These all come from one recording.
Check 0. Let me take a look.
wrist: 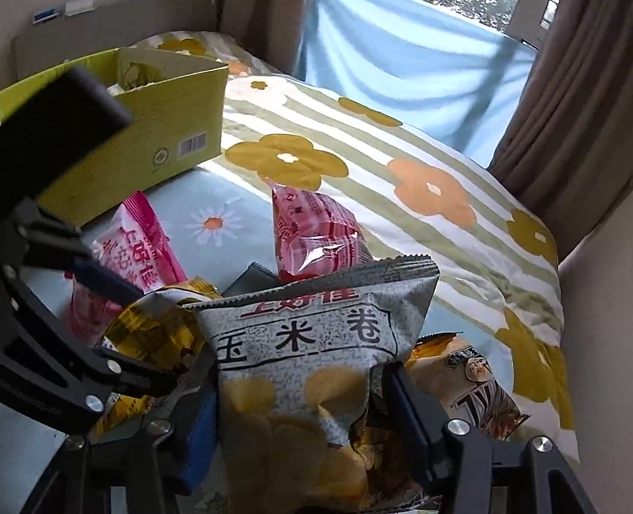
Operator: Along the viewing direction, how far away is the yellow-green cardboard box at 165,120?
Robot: From the viewpoint of this photo, the yellow-green cardboard box at 165,120 is 25.3 cm away.
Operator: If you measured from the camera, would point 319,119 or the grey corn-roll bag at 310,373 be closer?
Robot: Of point 319,119 and the grey corn-roll bag at 310,373, nearest the camera position is the grey corn-roll bag at 310,373.
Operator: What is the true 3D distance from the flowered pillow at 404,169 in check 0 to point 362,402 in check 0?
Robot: Straight-line distance, the flowered pillow at 404,169 in check 0 to point 362,402 in check 0: 83.0 cm.
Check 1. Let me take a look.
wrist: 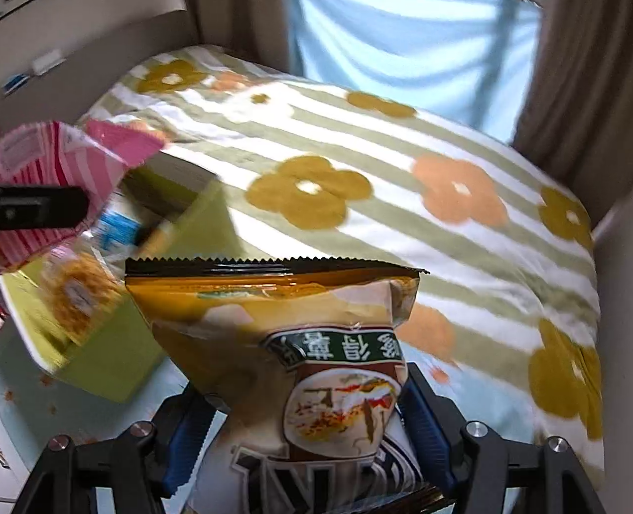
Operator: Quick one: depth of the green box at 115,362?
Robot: In this image, the depth of the green box at 115,362 is roughly 22.4 cm.
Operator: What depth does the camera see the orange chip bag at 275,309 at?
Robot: From where the picture was taken, the orange chip bag at 275,309 is about 8.3 cm away.
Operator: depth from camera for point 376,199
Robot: From the lens, point 376,199 is about 71.4 cm away.
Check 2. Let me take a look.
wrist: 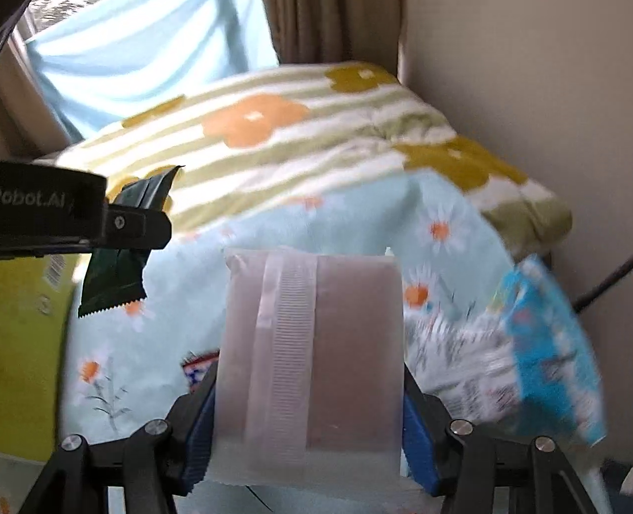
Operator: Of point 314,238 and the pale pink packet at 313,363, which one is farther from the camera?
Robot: Of the pale pink packet at 313,363 and point 314,238, the one farther from the camera is point 314,238.
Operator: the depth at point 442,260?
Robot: Point 442,260 has a depth from the camera of 24.5 cm.
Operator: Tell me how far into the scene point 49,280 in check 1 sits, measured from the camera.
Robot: Point 49,280 in check 1 is at a depth of 22.3 cm.
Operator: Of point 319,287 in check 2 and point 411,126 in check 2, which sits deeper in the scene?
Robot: Between point 319,287 in check 2 and point 411,126 in check 2, the object deeper in the scene is point 411,126 in check 2.
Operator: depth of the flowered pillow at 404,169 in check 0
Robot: The range from the camera to the flowered pillow at 404,169 in check 0 is 82.7 cm.
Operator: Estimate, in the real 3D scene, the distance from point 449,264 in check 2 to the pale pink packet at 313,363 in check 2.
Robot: Straight-line distance, point 449,264 in check 2 to the pale pink packet at 313,363 in check 2: 18.5 cm.
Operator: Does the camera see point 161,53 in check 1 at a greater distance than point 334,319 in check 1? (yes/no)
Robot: Yes.
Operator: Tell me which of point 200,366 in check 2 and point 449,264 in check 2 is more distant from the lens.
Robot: Between point 200,366 in check 2 and point 449,264 in check 2, the object deeper in the scene is point 449,264 in check 2.
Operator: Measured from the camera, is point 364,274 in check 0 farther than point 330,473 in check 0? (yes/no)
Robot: Yes.
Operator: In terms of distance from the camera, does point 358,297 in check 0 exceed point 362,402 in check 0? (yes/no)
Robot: Yes.
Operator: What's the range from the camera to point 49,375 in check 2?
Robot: The camera is separated from point 49,375 in check 2 by 17.7 cm.
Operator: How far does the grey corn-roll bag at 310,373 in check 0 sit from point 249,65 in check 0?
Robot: The straight-line distance between point 249,65 in check 0 and the grey corn-roll bag at 310,373 in check 0 is 151.0 cm.
